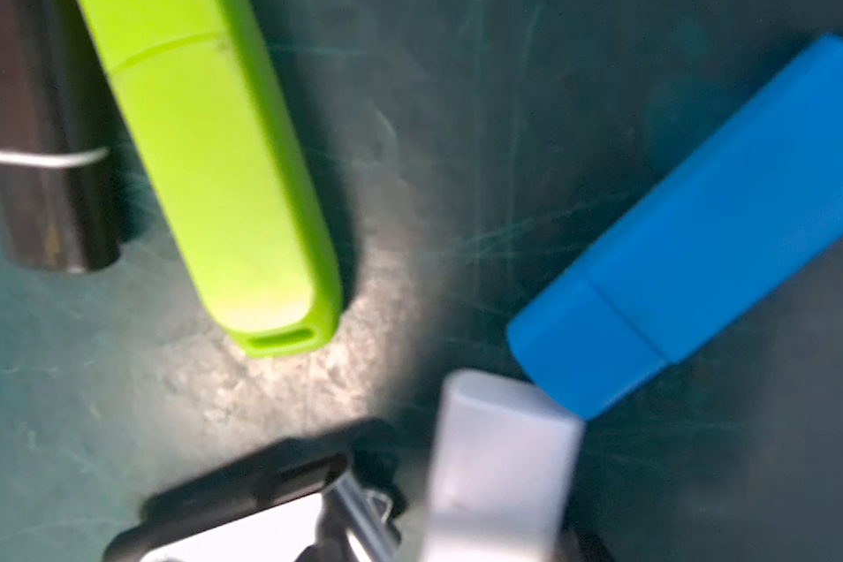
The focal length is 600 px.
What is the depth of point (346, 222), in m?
0.09
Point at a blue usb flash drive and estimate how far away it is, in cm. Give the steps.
Position in the image: (829, 142)
Endpoints: (688, 158), (783, 281)
Apparent size = sqrt((783 - 688)^2 + (281 - 158)^2) = 155 px
True size: about 1.7 cm
Distance from the camera = focal length * true size / apparent size = 600 * 1.7 / 155 = 6.6 cm
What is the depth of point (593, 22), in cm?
7.2
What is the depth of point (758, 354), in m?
0.08
